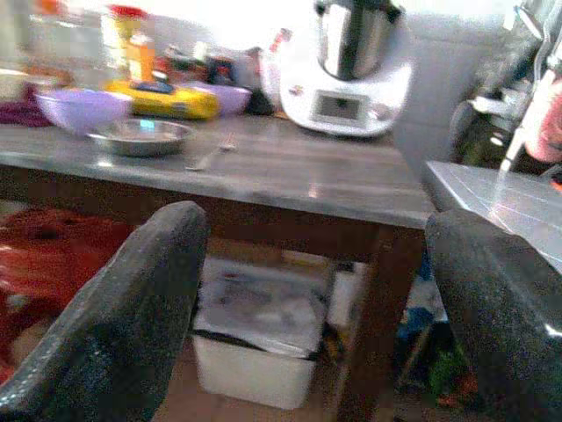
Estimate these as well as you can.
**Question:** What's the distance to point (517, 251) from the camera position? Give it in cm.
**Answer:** ~7.1 cm

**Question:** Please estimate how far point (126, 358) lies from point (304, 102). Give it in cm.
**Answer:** ~78.6 cm

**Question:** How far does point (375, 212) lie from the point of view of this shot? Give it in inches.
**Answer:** ~16.8 in

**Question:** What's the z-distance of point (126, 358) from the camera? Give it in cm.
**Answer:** ~5.9 cm

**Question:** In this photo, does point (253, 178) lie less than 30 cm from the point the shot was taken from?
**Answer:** no

